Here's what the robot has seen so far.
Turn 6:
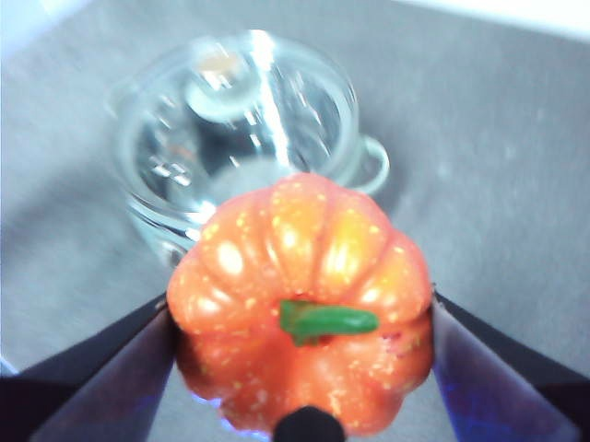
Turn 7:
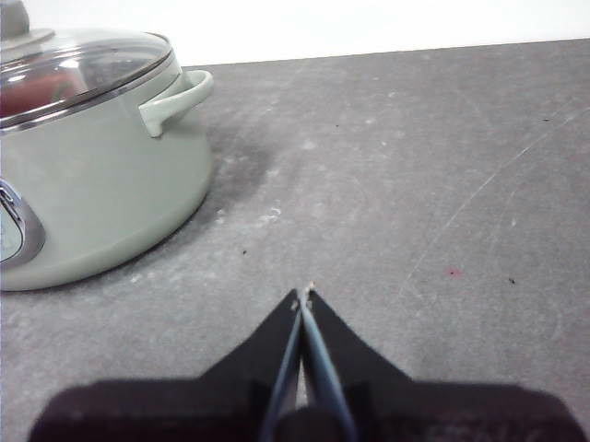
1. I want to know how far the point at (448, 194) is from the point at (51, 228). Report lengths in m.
0.306
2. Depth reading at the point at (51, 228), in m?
0.280
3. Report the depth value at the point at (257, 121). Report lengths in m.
0.553
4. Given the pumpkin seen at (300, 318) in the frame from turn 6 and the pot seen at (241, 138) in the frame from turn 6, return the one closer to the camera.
pumpkin
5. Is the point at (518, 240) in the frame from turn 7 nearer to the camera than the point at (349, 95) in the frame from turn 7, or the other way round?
point at (518, 240) in the frame from turn 7
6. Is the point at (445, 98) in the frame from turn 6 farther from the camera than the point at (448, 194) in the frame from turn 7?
Yes.
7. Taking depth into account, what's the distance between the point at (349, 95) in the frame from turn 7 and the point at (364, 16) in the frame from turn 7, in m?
0.210
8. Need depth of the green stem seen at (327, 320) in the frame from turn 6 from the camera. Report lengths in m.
0.106
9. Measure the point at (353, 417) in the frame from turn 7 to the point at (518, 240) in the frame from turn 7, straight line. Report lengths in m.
0.278
